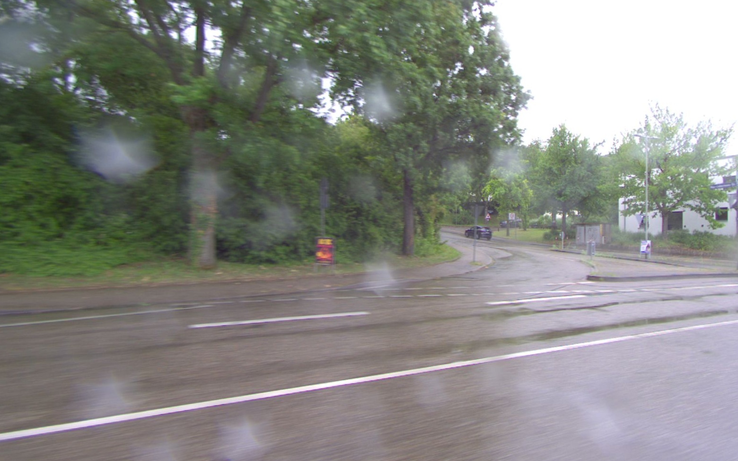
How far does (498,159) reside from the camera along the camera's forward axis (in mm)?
22311

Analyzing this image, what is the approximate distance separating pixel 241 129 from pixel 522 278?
959 cm

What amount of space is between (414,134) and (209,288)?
10168 millimetres

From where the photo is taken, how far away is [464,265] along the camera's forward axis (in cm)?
2130

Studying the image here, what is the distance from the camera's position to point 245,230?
17.2 m

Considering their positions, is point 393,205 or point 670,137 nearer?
point 393,205

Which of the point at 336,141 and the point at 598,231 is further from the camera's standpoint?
the point at 598,231

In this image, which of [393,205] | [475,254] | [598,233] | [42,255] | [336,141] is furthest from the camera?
[598,233]

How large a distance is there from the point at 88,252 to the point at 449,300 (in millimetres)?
10941

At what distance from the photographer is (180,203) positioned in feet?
54.7

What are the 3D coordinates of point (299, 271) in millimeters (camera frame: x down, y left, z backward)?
(1302, 2280, -15548)

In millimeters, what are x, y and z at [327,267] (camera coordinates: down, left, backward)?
(1260, 1420, -16428)

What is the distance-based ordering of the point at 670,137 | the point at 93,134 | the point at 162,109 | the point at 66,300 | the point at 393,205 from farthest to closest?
the point at 670,137, the point at 393,205, the point at 162,109, the point at 93,134, the point at 66,300

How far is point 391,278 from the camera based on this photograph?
15256 mm

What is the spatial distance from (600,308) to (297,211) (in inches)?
501

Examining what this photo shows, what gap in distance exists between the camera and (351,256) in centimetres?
2046

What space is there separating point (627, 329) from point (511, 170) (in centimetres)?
5614

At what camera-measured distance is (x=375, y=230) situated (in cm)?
2012

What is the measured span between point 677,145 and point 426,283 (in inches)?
1591

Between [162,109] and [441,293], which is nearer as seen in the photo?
[441,293]

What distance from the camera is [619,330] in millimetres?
6767

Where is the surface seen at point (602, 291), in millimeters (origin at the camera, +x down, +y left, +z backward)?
(1474, -5927, -11440)

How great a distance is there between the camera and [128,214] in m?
16.5
